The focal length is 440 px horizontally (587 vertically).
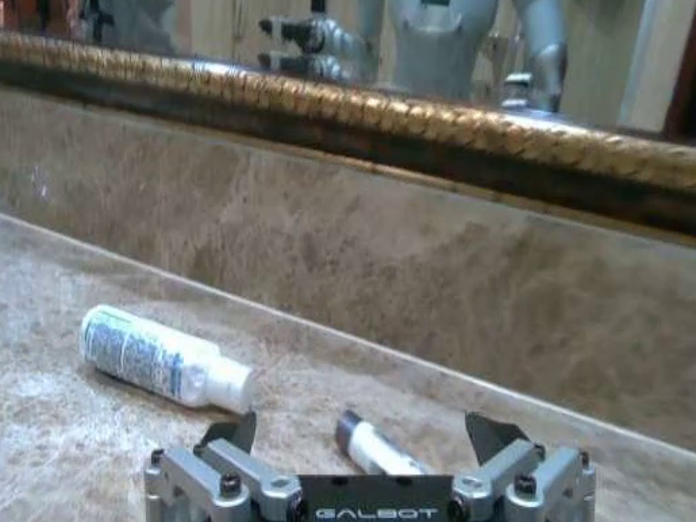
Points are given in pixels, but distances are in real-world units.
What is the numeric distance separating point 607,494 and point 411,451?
13.8 centimetres

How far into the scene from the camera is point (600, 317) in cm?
35.8

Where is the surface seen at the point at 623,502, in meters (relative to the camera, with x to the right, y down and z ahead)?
(0.191, 0.125, 0.301)

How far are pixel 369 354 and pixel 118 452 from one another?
218 mm

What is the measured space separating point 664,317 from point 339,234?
0.270 meters

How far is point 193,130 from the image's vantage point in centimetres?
45.1

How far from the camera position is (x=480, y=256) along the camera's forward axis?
381 mm

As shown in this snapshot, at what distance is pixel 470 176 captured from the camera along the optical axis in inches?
14.59

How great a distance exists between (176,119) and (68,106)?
15.1cm

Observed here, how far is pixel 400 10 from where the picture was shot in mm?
1100

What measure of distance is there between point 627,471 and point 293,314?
0.304 metres

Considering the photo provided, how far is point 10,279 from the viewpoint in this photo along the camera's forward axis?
17.43 inches

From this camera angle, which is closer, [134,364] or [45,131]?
[134,364]

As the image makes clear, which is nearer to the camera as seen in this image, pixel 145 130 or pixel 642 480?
pixel 642 480

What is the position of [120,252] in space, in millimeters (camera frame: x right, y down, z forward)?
(-269, -8, 514)

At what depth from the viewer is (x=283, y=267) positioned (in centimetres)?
44.7

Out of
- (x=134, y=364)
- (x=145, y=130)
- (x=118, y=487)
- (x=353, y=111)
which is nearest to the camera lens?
(x=118, y=487)

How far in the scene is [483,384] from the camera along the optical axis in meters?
0.397

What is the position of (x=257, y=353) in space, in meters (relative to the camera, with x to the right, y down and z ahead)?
(-0.082, 0.063, 0.393)

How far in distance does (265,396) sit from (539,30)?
96.6 centimetres

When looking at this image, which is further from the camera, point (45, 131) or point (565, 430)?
point (45, 131)

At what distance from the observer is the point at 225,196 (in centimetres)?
45.4

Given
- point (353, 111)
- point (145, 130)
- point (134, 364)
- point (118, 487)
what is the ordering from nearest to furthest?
point (118, 487) < point (134, 364) < point (353, 111) < point (145, 130)
